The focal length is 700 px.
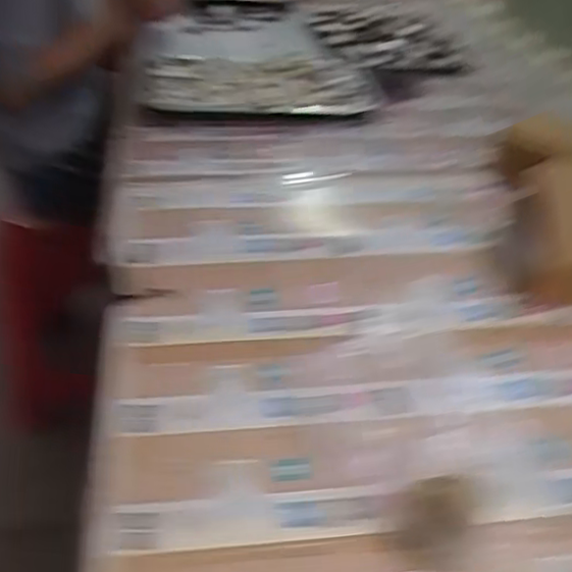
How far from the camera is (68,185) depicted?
1.142m

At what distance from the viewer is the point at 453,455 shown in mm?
485

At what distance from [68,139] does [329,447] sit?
2.614 feet

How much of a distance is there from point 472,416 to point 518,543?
9.9cm

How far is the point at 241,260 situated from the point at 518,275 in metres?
0.257

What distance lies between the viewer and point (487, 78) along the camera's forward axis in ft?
3.590

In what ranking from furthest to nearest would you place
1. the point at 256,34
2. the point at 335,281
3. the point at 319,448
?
the point at 256,34 > the point at 335,281 > the point at 319,448

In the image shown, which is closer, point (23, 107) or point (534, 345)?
point (534, 345)

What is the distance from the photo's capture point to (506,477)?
47.3 centimetres

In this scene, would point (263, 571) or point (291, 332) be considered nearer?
point (263, 571)

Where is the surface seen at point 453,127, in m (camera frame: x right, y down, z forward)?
(0.238, -0.224, 1.008)

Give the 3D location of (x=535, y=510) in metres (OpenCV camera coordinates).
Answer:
(0.165, 0.148, 0.455)

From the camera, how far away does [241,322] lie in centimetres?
61.3

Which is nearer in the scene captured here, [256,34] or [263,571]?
[263,571]

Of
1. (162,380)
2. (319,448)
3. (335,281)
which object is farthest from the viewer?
(335,281)

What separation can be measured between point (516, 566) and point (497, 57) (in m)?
0.914

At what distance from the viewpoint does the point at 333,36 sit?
115.5 cm

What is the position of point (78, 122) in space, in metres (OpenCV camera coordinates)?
(-0.319, -0.249, 1.079)

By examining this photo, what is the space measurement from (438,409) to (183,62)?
71.1 centimetres

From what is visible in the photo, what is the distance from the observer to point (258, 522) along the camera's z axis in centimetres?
44.5

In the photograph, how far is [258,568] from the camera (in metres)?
0.420

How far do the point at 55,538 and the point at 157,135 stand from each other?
755mm

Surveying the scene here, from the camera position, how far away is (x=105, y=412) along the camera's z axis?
518 mm
